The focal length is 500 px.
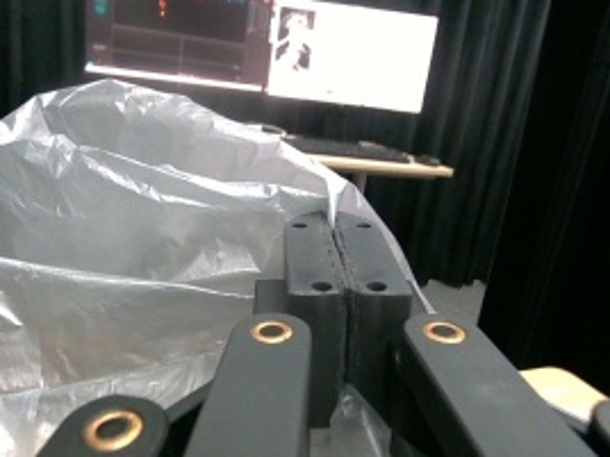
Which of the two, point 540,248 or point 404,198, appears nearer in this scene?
point 540,248

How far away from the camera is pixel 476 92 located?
91.00 inches

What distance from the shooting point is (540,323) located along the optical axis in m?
1.502

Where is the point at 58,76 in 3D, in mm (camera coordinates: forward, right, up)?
(1709, -881, 544)

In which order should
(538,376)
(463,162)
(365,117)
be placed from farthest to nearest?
(463,162) > (365,117) > (538,376)

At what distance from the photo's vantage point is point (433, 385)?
6.4 cm

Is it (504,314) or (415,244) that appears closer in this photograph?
(504,314)

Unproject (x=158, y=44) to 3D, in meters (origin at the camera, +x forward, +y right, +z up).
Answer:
(1.568, -0.475, 0.595)

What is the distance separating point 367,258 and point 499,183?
2.617m

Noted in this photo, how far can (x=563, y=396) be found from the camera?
25.09 inches

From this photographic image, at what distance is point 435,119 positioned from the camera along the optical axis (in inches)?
89.58

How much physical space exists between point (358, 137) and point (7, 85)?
53.40 inches

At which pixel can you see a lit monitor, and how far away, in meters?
(260,39), 1.697 meters

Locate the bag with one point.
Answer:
[103, 217]

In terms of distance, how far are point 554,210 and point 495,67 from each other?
115.3cm

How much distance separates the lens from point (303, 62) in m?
1.761

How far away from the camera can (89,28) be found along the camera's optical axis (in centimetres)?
147.3

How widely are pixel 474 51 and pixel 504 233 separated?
113.5 cm

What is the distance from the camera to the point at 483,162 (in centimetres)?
246.8
